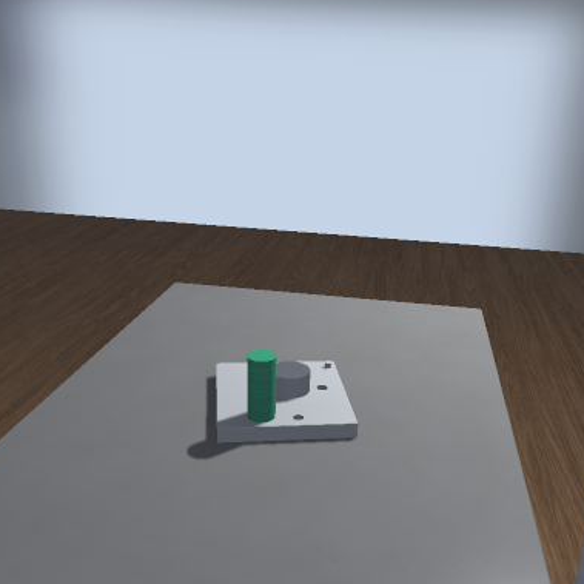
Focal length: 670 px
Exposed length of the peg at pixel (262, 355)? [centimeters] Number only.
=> 6.9
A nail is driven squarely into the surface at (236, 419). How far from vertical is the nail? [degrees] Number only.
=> 1
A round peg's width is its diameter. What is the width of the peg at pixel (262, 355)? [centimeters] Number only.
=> 3.0
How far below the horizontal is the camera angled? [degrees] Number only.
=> 19
